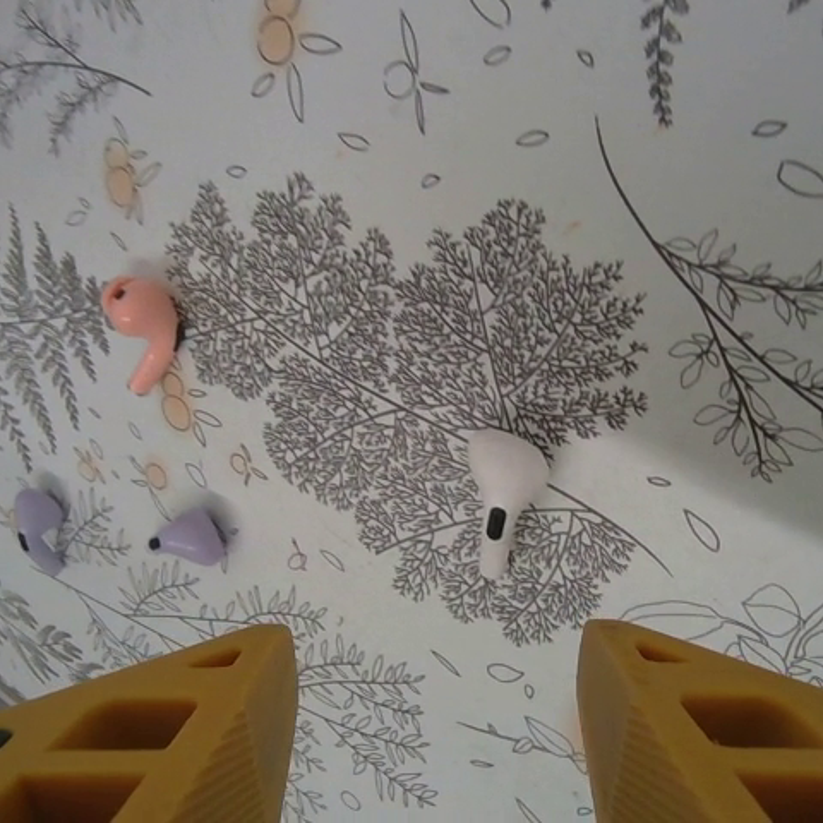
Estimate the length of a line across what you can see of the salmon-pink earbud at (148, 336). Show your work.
Actual size ≈ 2.7 cm
Edge pixels: (128, 276), (162, 375)
Apparent size = √((162 − 128)² + (375 − 276)²) = 105 px
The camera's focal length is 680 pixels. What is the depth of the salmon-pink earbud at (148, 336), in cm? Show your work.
Distance from the camera = focal length × actual size / apparent size = 680 × 2.7 / 105 = 17.5 cm
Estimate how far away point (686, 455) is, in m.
0.118
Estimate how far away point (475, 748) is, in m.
0.160
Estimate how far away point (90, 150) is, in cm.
17.5
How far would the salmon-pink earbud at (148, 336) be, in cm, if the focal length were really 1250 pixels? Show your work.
Distance from the camera = focal length × actual size / apparent size = 1250 × 2.7 / 105 = 32.1 cm
